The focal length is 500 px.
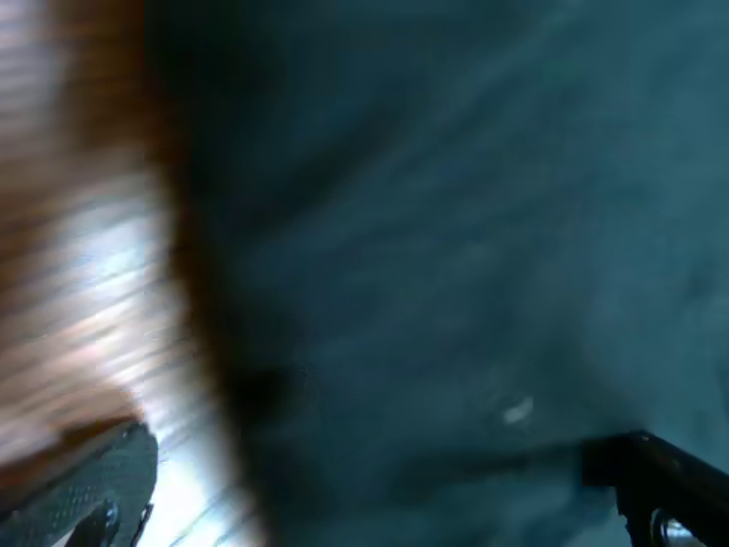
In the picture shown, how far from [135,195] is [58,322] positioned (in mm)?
26

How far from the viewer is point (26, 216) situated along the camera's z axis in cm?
8.3

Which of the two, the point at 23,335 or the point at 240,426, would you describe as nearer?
the point at 23,335

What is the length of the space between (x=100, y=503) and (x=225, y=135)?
2.63 inches

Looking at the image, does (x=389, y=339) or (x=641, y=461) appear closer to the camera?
(x=641, y=461)

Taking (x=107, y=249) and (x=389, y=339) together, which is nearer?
(x=107, y=249)

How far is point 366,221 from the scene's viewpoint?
10.8 centimetres

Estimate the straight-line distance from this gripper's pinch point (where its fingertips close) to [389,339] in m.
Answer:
0.027

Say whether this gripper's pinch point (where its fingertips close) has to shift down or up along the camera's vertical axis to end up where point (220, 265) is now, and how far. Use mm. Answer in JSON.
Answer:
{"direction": "up", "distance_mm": 36}

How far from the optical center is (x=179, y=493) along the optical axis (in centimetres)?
10.5

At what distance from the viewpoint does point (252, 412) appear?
109 millimetres

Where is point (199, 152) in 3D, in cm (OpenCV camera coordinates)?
(-3.1, -2.3, 9.4)

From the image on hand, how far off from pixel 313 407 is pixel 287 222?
0.041 meters

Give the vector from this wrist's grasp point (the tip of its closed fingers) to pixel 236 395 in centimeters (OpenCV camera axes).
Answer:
(-3.2, -0.8, 1.2)

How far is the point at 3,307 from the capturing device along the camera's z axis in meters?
0.084

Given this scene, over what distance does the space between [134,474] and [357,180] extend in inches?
2.79

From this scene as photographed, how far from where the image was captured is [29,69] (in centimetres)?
8.0

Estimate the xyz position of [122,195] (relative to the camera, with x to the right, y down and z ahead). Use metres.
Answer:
(-0.043, -0.014, 0.090)

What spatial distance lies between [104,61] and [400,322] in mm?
76

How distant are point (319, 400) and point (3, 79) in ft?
0.264

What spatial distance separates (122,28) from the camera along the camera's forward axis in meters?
0.085

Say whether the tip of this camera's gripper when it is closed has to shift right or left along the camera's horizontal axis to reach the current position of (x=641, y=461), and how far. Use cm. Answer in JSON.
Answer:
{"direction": "right", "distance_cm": 4.5}

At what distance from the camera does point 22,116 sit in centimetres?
8.1

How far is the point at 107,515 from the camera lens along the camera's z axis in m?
0.084

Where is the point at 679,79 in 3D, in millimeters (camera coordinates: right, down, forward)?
(98, -61, 148)
